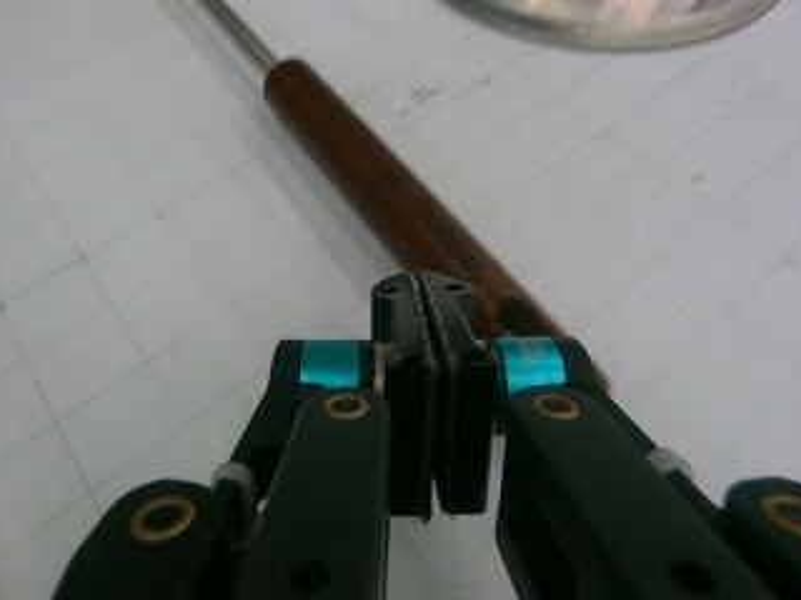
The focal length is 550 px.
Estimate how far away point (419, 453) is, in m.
0.072
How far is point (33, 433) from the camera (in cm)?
12.4
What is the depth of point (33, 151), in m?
0.168
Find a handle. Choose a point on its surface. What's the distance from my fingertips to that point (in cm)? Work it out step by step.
Where the fingertips would meet: at (403, 331), depth ≈ 11.2 cm
Handle: at (394, 206), depth ≈ 13.6 cm
Ahead = object depth - fingertip depth = 13.6 - 11.2 = 2.4 cm
Right of the fingertips ≈ 0.0 cm
Down from the fingertips ≈ -3.0 cm
Total distance = √(ahead² + right² + down²) = √(2.4² + 0.0² + (-3.0)²) = 3.8 cm
